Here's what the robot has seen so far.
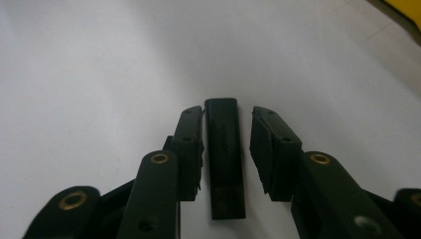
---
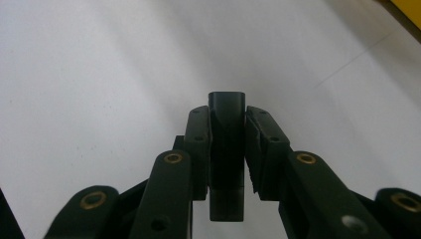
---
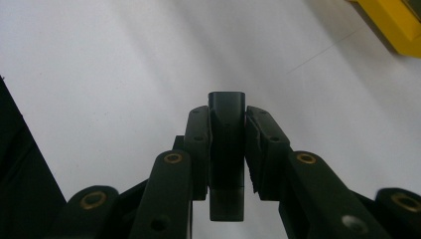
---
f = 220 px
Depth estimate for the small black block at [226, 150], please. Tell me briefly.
About 9.4 centimeters.
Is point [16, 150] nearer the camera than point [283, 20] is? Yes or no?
No.
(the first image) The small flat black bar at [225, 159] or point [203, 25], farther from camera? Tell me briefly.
Point [203, 25].
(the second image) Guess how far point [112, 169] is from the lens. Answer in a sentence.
Point [112, 169] sits about 13.9 centimeters away.
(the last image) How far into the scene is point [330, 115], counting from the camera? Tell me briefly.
18.3 centimeters.
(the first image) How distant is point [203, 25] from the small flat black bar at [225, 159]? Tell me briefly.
9.8 centimeters
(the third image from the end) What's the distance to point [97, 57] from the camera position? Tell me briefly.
Maybe 14.0 centimeters.
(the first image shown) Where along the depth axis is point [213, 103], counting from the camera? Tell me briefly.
Roughly 10.2 centimeters from the viewpoint.
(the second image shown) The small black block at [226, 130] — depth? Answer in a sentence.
The depth is 9.4 centimeters.
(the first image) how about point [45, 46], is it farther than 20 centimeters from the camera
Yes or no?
No.
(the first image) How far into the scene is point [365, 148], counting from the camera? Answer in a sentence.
Point [365, 148] sits about 11.9 centimeters away.
